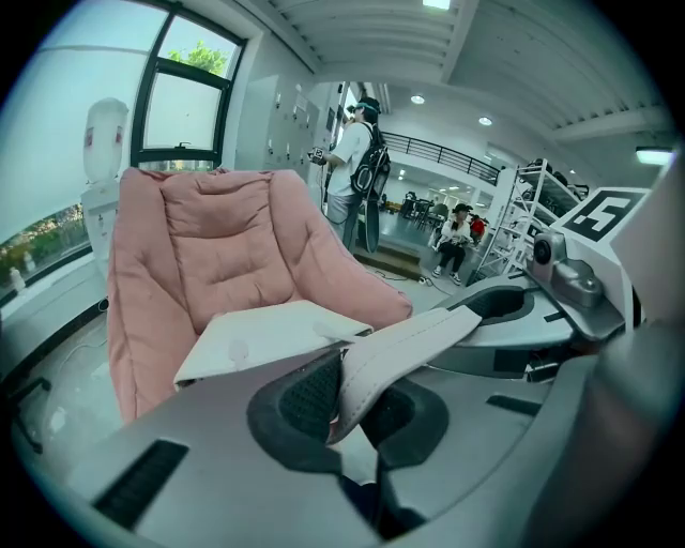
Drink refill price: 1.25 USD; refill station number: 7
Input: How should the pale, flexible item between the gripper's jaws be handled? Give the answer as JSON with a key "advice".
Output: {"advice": "Grip it firmly enough that it doesn't slip, and move it slowly so the material isn't creased or pulled at its stitching."}
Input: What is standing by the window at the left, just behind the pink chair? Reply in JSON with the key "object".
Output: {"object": "water dispenser with a large bottle on top"}
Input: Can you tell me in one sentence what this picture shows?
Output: A fisheye view from a gripper holding a pale strap or flap of material in front of a padded pink chair, with people and shelves in a bright, open indoor space behind.
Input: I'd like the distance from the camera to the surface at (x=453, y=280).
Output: Judging by eye, the surface at (x=453, y=280) is 2.02 meters from the camera.
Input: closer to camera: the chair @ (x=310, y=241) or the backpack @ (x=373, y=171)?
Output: The chair @ (x=310, y=241) and the backpack @ (x=373, y=171) differ in depth, and the closer of them is the chair.
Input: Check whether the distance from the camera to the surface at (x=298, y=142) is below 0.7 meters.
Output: no
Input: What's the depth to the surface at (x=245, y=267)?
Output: The distance between the lens and the surface at (x=245, y=267) is 0.50 meters.
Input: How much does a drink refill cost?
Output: 1.25 USD
